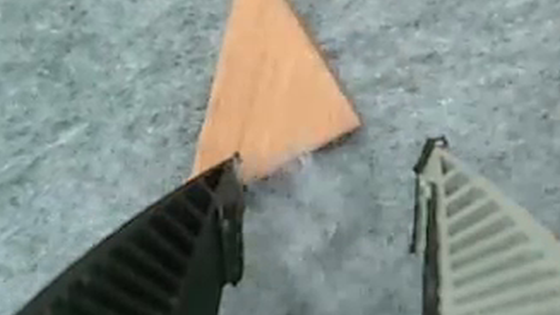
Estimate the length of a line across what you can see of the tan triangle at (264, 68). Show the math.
Real size ≈ 2.1 cm
Endpoints: (220, 58), (340, 86)
Size in pixels = √((340 - 220)² + (86 - 58)²) = 123 px
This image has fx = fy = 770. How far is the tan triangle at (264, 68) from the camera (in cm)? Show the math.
Distance from the camera = focal length × real size / size in pixels = 770 × 2.1 / 123 = 13.1 cm
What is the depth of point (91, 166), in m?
0.137
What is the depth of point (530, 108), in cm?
12.9
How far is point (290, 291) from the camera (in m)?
0.142
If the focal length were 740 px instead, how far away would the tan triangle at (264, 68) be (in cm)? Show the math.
Distance from the camera = focal length × real size / size in pixels = 740 × 2.1 / 123 = 12.6 cm
